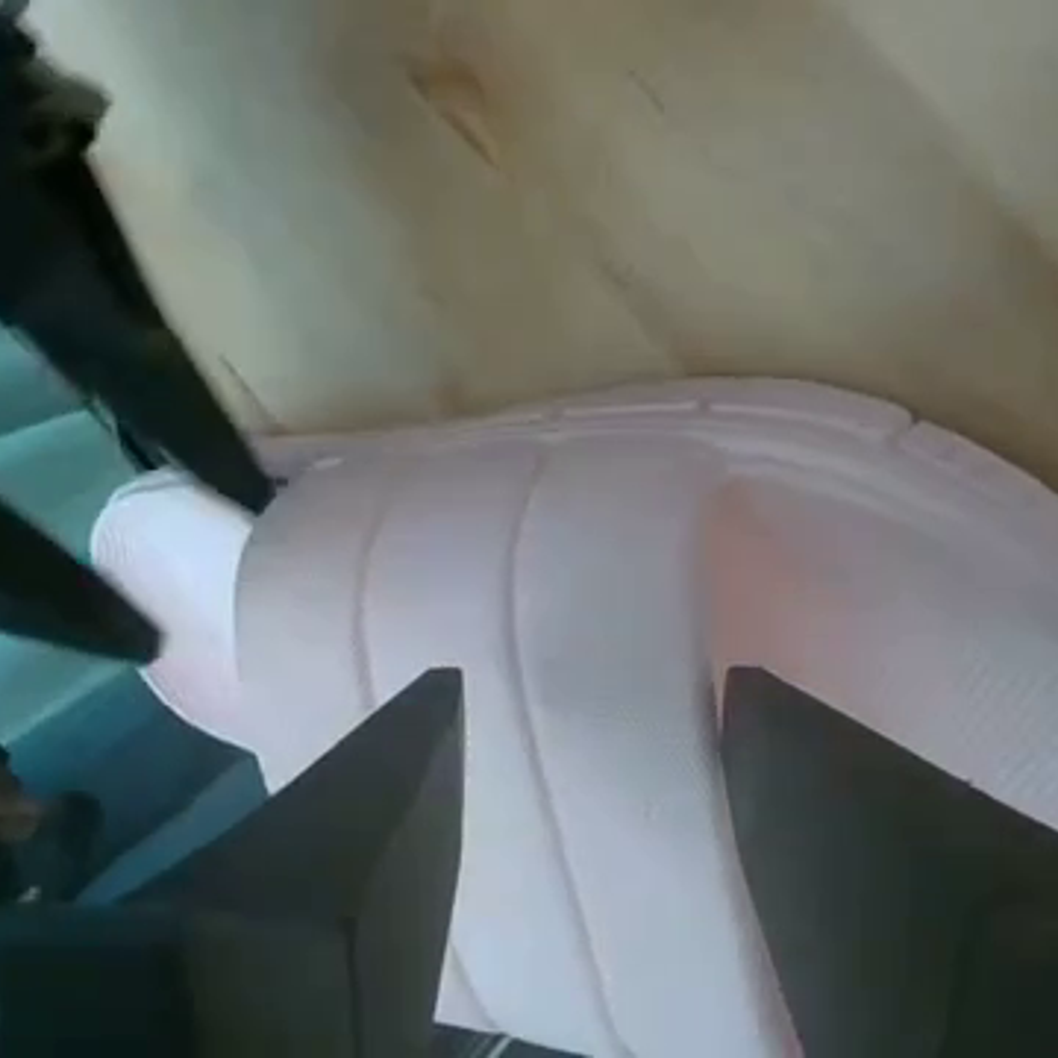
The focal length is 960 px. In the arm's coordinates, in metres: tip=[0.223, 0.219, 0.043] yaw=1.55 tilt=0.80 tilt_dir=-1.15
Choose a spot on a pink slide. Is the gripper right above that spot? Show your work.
Pink slide: at (598, 545)
Going straight down, the gripper lands at: (706, 613)
Error right in the picture: about -0.018 m
Error up in the picture: about 0.002 m
Picture right, in the arm's axes = (cos(yaw), sin(yaw)) = (cos(1.55), sin(1.55)) = (0.021, 1.000)
Picture up, in the arm's axes = (-sin(yaw), cos(yaw)) = (-1.000, 0.021)
Move = error right * picture right + error up * picture up = -0.018 * (0.021, 1.000) + 0.002 * (-1.000, 0.021) = (-0.002, -0.018) m
Goal = tip + move = (0.223, 0.219) + (-0.002, -0.018) = (0.221, 0.201) m
Distance to move = sqrt((-0.002)^2 + (-0.018)^2) = 0.018 m
Lined up (within 0.02 m)? 0.018 < 0.02, so yes
